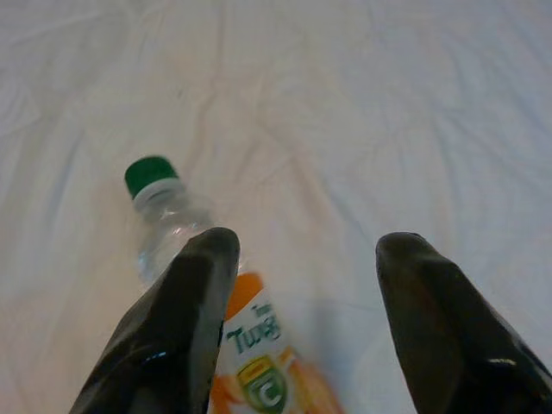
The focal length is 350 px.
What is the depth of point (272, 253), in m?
0.24
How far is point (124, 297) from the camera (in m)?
0.22
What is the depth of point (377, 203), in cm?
25.6
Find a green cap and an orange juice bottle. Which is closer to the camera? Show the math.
Green cap: pixel (148, 170), depth: about 21.2 cm
Orange juice bottle: pixel (263, 377), depth: about 16.0 cm
Comparison: 16.0 < 21.2
Closer: orange juice bottle
